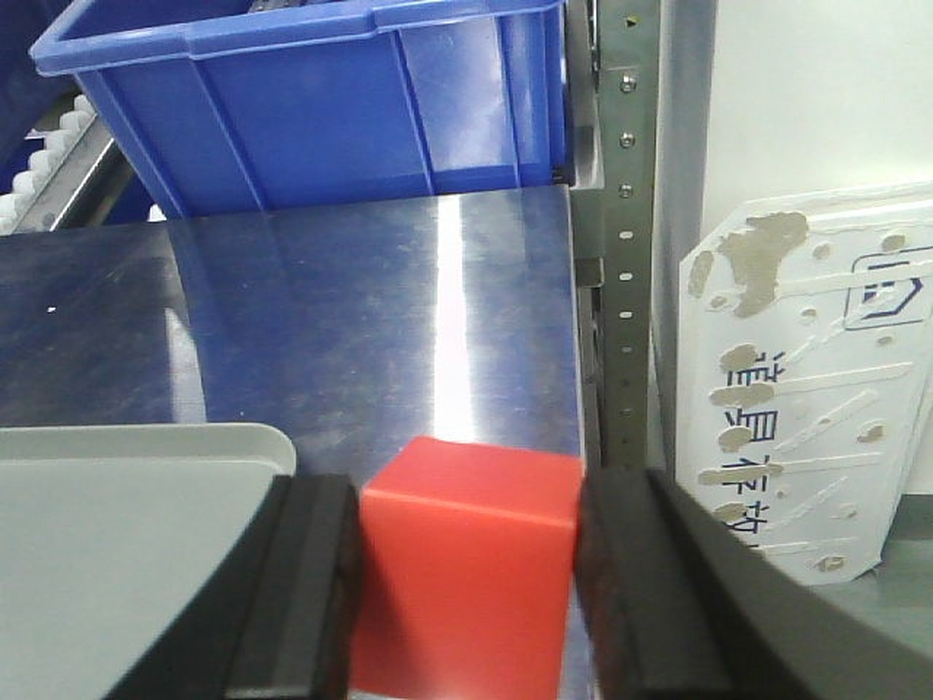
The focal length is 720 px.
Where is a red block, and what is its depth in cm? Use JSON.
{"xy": [468, 524], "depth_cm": 10.4}
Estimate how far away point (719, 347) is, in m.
0.82
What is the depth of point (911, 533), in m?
1.06
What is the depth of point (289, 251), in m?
0.50
